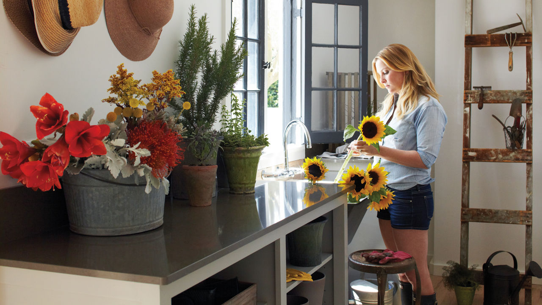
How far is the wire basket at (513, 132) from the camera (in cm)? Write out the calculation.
Edge pixels: (509, 116), (509, 148)
Actual size ~ 23.6 cm
Size in the image = 148 - 116 = 32 px
Focal length ~ 490 px
Depth = focal length * actual size / size in the image = 490 * 23.6 / 32 = 361.4 cm
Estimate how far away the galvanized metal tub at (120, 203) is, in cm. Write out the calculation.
Edge pixels: (65, 202), (165, 202)
Actual size ~ 26.3 cm
Size in the image = 165 - 65 = 100 px
Depth = focal length * actual size / size in the image = 490 * 26.3 / 100 = 128.9 cm
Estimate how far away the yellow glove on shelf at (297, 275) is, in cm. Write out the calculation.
Edge pixels: (286, 277), (311, 275)
Actual size ~ 9.5 cm
Size in the image = sqrt((311 - 286)**2 + (277 - 275)**2) = 25 px
Depth = focal length * actual size / size in the image = 490 * 9.5 / 25 = 186.2 cm
